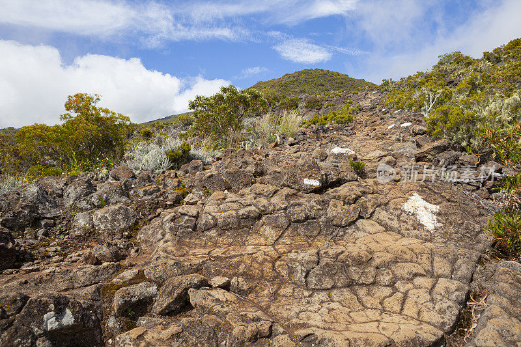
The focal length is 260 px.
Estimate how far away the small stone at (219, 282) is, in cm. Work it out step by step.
Edge pixels: (209, 281), (230, 283)
Physical size ≈ 26.7 cm
Apparent size = √((230 − 209)² + (283 − 281)²) = 21 px
Distance = focal length × physical size ÷ apparent size = 260 × 26.7 ÷ 21 = 330.6 cm
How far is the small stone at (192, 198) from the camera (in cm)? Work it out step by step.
Edge pixels: (183, 199), (198, 199)
Physical size ≈ 33.5 cm
Apparent size = 198 − 183 = 15 px
Distance = focal length × physical size ÷ apparent size = 260 × 33.5 ÷ 15 = 580.7 cm
